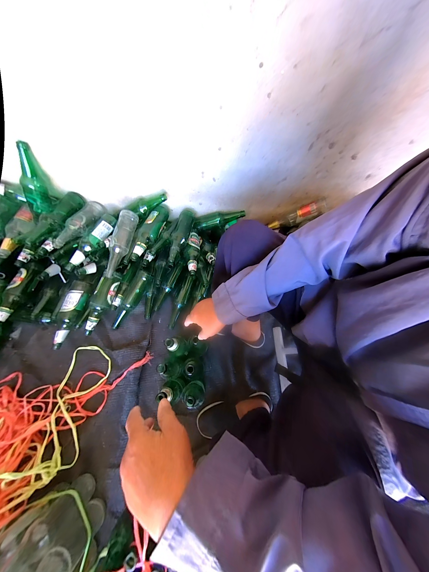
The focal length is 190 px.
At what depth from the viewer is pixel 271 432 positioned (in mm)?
328

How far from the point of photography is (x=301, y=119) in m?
0.523

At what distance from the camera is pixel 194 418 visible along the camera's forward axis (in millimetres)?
655

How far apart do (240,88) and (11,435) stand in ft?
3.893

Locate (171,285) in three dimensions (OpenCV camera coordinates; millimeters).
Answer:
(-190, -1, 808)

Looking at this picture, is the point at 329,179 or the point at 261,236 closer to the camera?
the point at 261,236

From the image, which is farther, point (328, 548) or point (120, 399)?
point (120, 399)

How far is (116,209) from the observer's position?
0.795 metres

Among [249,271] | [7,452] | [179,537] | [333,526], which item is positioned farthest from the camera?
[7,452]

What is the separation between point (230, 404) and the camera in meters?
0.669

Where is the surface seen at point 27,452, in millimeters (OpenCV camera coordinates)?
(-592, 529, 586)

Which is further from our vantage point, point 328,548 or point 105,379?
point 105,379

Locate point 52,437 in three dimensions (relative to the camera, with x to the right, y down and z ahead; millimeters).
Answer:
(-510, 477, 582)

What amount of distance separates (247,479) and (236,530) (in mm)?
40

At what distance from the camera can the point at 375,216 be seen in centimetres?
23.4

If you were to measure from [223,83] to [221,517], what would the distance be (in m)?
0.777

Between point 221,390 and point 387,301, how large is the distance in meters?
0.629

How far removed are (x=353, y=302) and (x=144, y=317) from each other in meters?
0.717

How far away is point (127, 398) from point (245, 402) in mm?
405

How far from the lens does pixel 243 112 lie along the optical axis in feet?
1.673

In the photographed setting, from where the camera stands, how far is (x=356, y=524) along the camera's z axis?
194 millimetres

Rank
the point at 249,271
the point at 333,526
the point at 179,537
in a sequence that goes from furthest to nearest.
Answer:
the point at 249,271 → the point at 333,526 → the point at 179,537

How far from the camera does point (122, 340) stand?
28.72 inches
